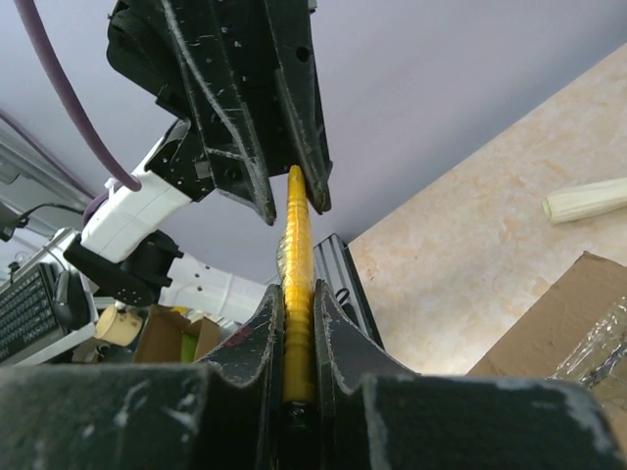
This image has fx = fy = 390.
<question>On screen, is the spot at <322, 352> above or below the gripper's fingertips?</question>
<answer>Below</answer>
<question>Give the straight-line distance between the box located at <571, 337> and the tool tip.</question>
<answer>Approximately 13.4 in</answer>
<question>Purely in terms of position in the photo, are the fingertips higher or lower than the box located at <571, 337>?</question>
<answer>Higher</answer>
